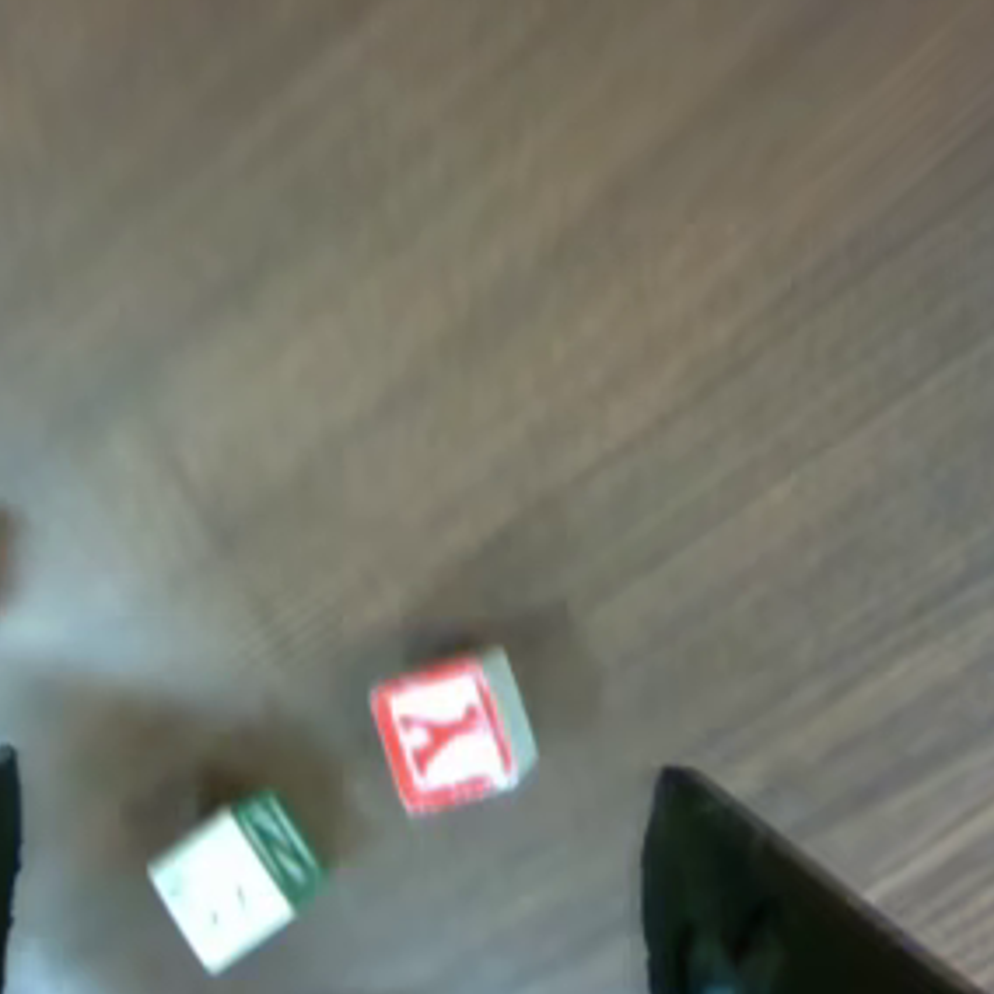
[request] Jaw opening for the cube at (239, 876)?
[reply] 4.0 cm
